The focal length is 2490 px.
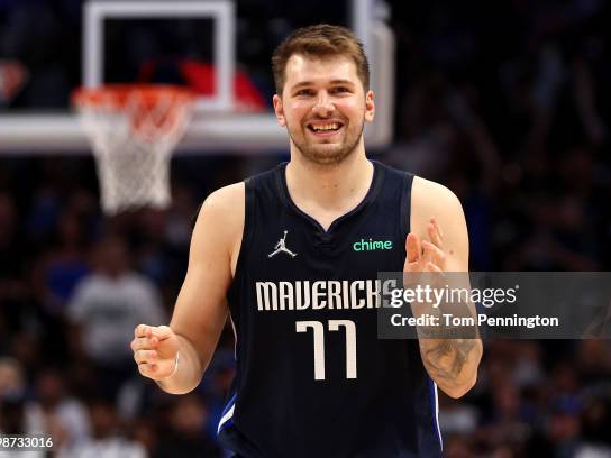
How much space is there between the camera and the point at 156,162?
59.0 ft

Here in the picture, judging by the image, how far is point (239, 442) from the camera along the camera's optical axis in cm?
895

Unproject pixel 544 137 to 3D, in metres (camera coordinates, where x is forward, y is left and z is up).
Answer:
(25.22, -2.42, 0.93)

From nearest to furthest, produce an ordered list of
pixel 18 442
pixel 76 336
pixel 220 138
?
pixel 18 442
pixel 220 138
pixel 76 336

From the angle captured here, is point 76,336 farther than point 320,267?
Yes

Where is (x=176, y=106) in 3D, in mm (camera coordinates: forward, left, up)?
(18223, 942, 901)

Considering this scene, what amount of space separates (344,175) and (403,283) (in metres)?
0.63

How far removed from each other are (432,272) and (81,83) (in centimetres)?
1136

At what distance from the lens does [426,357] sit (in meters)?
8.58

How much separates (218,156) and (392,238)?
1615 cm

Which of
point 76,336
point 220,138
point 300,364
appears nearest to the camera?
point 300,364

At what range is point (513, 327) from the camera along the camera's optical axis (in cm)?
959

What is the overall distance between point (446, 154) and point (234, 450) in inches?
638

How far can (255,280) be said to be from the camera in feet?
29.5

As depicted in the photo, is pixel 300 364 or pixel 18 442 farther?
pixel 18 442

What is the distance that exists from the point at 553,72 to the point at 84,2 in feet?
24.2

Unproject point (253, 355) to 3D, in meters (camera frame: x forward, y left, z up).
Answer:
(8.91, 0.19, -0.45)

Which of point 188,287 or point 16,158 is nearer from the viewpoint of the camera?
point 188,287

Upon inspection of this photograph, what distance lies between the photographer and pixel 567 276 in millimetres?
10074

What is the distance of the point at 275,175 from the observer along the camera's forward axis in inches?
367

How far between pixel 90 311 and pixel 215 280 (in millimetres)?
12910

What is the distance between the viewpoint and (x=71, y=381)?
21274mm

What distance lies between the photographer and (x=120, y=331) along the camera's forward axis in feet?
72.2
